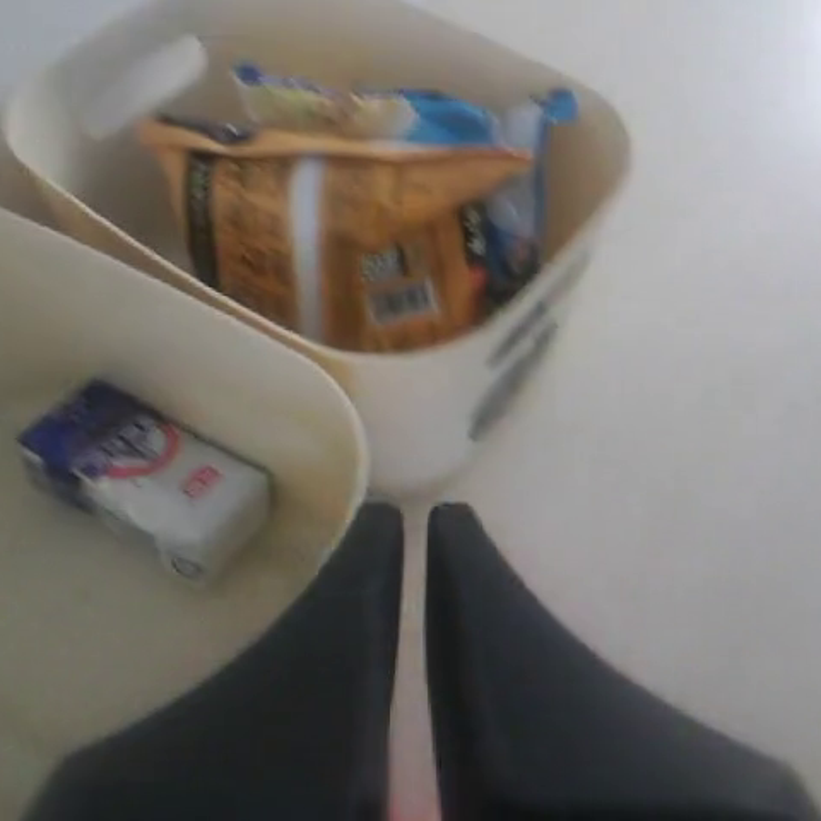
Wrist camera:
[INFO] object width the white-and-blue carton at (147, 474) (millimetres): 51
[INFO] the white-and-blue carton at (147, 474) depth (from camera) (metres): 0.37
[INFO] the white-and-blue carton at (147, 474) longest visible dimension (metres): 0.11
